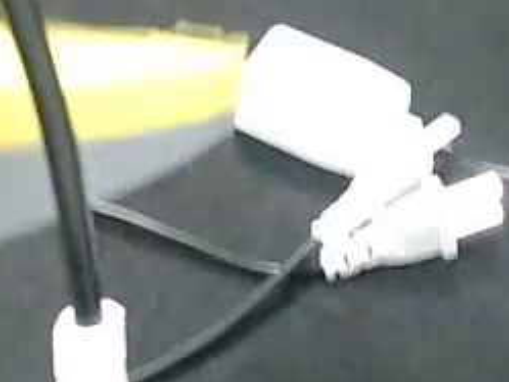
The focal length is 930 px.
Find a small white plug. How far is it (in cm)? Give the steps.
Location: (424, 227)
Edge pixels: (405, 195), (417, 262)
Span in the image = √((417 - 405)² + (262 - 195)²) = 68 px
Actual span ≈ 2.0 cm
Distance from the camera = focal length · actual span / span in the image = 930 · 2.0 / 68 = 27.4 cm
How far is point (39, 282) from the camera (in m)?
0.282
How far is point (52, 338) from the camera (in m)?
0.273
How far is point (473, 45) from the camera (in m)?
0.307
